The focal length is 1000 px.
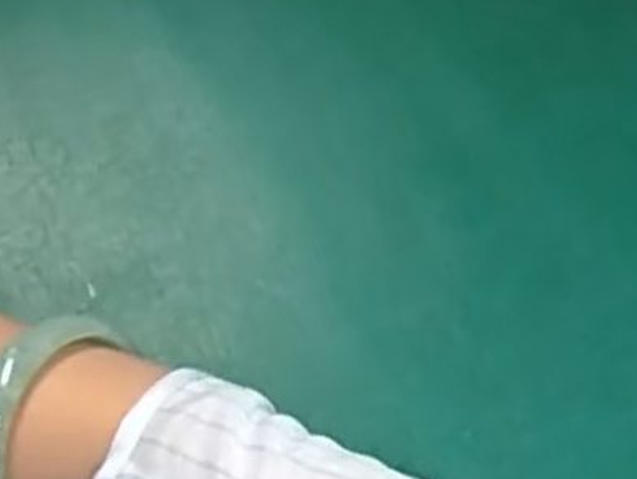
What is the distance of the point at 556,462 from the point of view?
33.7 centimetres

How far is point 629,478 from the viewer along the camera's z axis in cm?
33.3

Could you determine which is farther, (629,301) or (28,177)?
(28,177)

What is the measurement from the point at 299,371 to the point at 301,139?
0.10 m

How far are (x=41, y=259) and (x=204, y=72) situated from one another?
0.339 ft

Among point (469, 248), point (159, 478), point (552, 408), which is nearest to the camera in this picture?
point (159, 478)

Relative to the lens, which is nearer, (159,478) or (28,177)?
(159,478)

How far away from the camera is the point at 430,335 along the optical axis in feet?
1.21

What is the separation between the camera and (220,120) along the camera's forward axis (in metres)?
0.42

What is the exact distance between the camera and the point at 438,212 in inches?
15.48

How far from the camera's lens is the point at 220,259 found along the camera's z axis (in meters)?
0.38

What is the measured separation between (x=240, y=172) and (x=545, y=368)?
0.459ft

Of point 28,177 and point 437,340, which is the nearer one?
point 437,340

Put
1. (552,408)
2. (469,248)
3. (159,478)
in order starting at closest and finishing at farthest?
1. (159,478)
2. (552,408)
3. (469,248)

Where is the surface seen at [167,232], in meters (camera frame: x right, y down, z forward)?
(-0.055, -0.003, 0.387)

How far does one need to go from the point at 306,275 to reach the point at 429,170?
6.6cm

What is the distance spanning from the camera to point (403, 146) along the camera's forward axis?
408 millimetres

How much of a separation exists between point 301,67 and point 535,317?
14.8 cm

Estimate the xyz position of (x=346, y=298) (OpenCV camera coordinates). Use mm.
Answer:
(11, 21, 376)

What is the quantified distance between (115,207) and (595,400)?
19.0cm

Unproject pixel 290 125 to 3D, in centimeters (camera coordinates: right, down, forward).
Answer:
(-1.1, -4.7, 41.3)

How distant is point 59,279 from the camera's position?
38.0cm

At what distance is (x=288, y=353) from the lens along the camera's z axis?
36.5 centimetres
